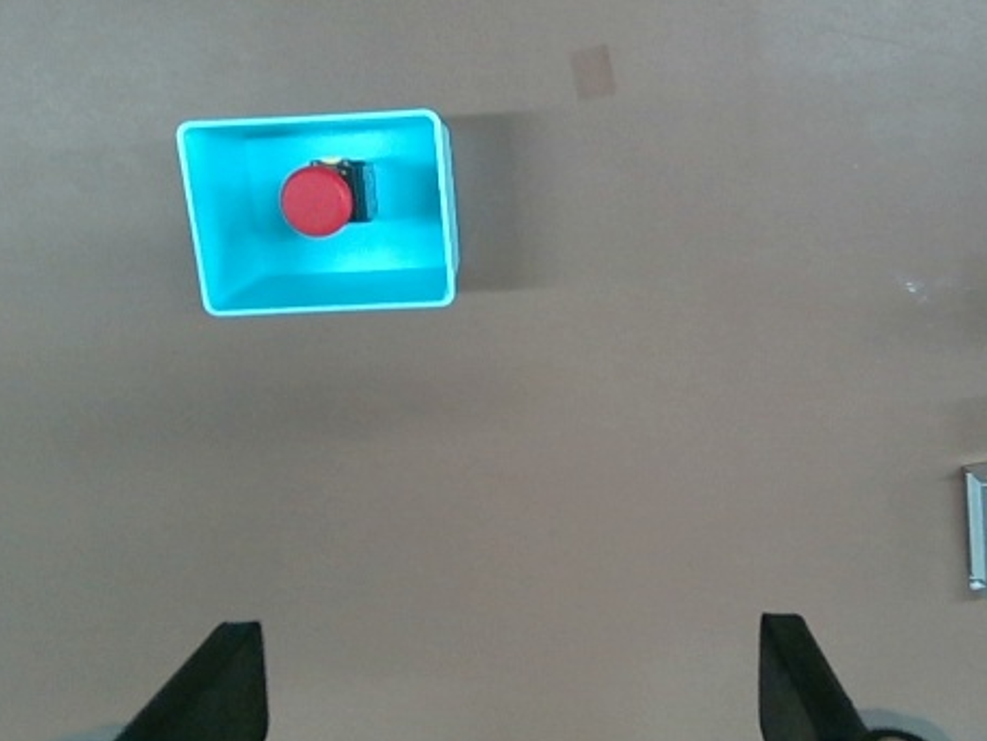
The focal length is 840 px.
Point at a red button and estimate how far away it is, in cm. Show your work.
Position in the image: (316, 197)
Edges: (291, 175), (341, 225)
Apparent size = sqrt((341 - 291)**2 + (225 - 175)**2) = 71 px
Actual size ~ 3.7 cm
Distance from the camera = focal length * actual size / apparent size = 840 * 3.7 / 71 = 43.8 cm
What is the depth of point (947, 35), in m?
0.498
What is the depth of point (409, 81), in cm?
50.7
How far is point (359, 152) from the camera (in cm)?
51.8
